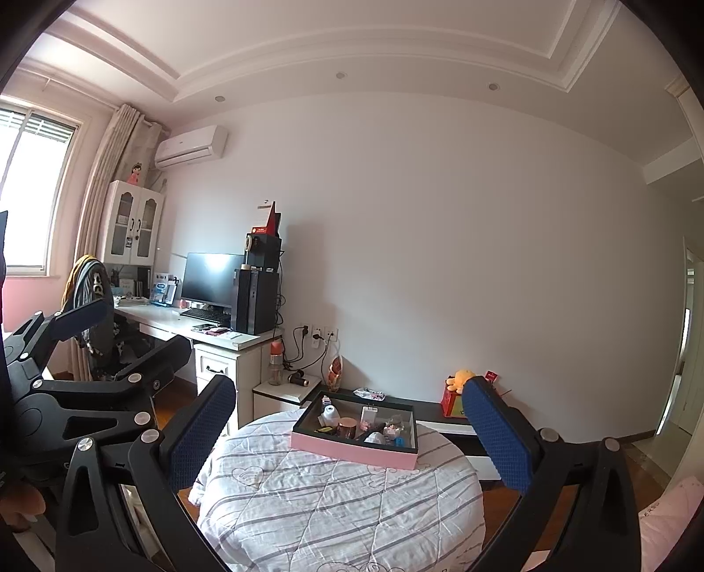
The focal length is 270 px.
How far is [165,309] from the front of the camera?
1.830 metres

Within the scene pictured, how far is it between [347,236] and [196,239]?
4.208 feet

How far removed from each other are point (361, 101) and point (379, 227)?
1.066m

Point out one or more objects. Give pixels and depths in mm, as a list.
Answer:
- low dark cabinet (440, 418): 1379 mm

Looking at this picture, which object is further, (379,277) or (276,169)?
(276,169)

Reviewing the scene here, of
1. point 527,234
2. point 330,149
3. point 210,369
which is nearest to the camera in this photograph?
point 210,369

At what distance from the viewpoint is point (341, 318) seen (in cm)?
172.8

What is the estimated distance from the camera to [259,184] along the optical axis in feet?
6.037

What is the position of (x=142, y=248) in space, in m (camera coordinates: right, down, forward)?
(-1.866, -0.482, 1.929)

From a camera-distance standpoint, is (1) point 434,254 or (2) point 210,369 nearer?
(2) point 210,369

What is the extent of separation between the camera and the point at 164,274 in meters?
2.031

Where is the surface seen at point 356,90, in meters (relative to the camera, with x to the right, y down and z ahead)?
(0.074, -1.653, 1.653)

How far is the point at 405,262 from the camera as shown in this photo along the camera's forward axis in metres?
1.643

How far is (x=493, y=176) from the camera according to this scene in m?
1.504

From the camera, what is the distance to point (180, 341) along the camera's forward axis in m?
0.129

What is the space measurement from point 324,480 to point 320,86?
7.713 ft

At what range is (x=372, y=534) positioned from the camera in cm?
31.1

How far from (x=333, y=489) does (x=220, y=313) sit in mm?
1631
